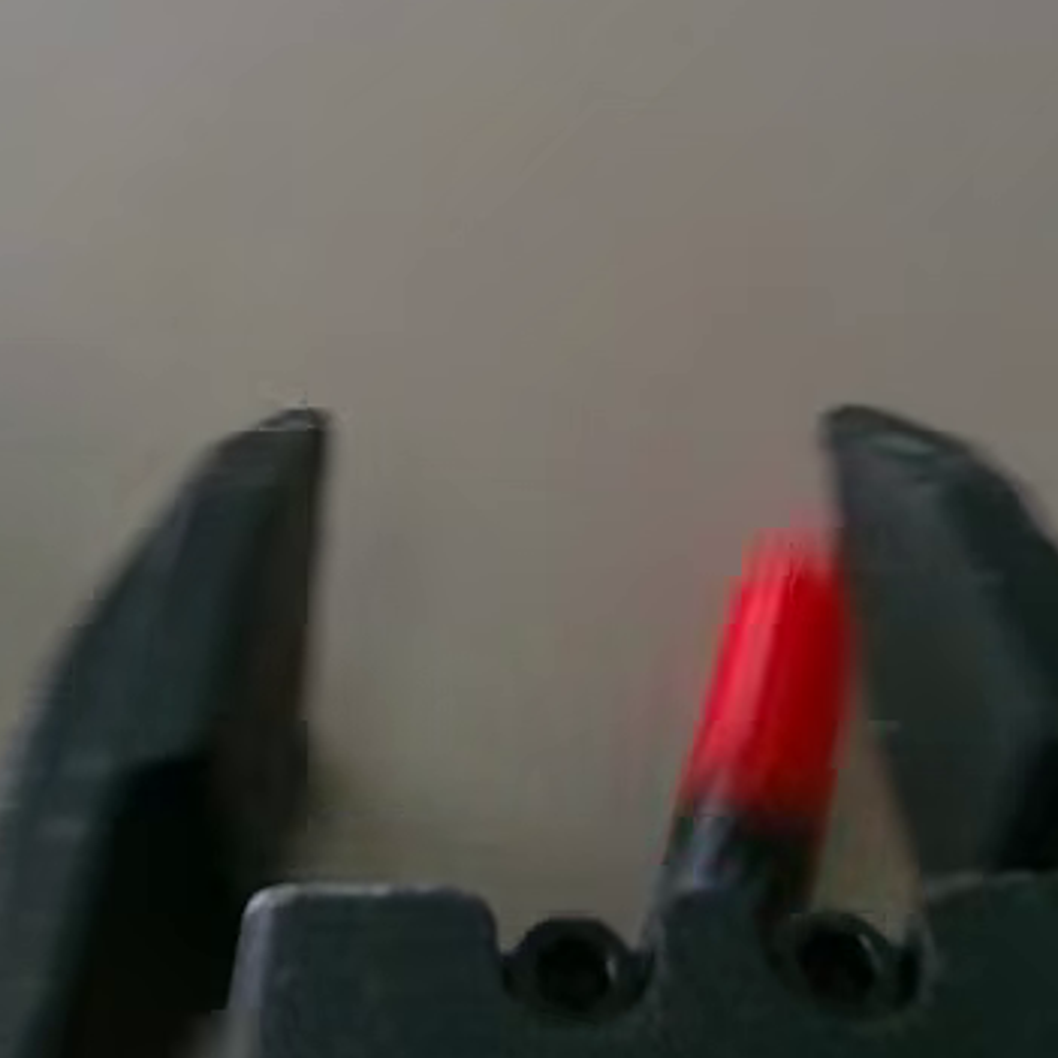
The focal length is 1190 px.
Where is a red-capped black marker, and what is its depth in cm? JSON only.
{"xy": [758, 782], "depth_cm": 14.4}
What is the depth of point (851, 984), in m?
0.06
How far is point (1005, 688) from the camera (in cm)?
8.2
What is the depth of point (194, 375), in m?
0.17
